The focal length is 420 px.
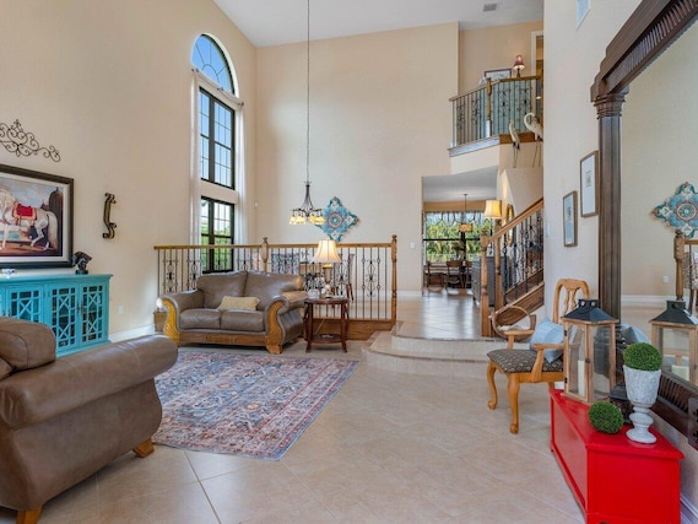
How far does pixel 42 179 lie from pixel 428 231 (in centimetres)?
1167

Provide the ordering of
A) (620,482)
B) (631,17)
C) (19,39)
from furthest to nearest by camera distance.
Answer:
(19,39) → (631,17) → (620,482)

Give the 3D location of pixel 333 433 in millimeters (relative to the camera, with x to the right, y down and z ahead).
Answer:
(-109, 1152, 2787)

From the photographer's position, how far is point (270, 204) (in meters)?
9.71

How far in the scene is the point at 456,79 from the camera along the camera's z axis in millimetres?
8803

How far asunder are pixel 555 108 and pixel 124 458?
14.8 feet

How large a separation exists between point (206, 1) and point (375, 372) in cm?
754

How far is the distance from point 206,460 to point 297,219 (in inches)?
212

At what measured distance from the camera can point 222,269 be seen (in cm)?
832

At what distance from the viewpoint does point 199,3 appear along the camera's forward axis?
24.7ft

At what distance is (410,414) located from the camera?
3152mm

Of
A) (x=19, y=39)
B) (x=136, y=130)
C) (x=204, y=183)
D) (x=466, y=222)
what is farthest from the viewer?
(x=466, y=222)

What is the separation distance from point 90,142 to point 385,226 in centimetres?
561

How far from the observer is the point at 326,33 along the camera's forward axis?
9225 millimetres

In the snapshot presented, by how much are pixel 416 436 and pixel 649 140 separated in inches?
87.3

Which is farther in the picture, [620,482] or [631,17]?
[631,17]

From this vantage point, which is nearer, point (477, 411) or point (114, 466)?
point (114, 466)

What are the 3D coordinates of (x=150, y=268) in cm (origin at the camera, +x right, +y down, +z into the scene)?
(-306, 9, 633)

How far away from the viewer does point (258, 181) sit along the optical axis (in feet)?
32.2

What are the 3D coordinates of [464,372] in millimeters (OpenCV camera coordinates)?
(1154, 1108, 4203)

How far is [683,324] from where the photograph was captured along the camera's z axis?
6.21ft

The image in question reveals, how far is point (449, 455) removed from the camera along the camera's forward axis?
2.48 metres

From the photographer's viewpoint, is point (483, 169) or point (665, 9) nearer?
point (665, 9)
